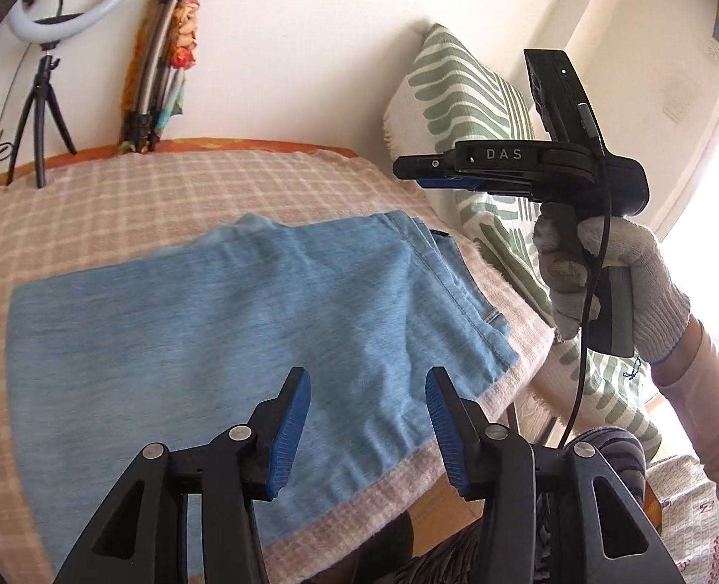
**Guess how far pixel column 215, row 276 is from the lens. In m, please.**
0.248 m from the camera.

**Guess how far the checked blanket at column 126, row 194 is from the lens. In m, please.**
0.296 m from the camera.

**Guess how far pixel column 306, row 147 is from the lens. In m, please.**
0.643 m from the camera.

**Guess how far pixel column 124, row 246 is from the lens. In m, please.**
0.245 m from the camera.

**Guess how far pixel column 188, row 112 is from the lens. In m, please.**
0.435 m from the camera.

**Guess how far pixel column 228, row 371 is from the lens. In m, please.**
0.203 m from the camera.

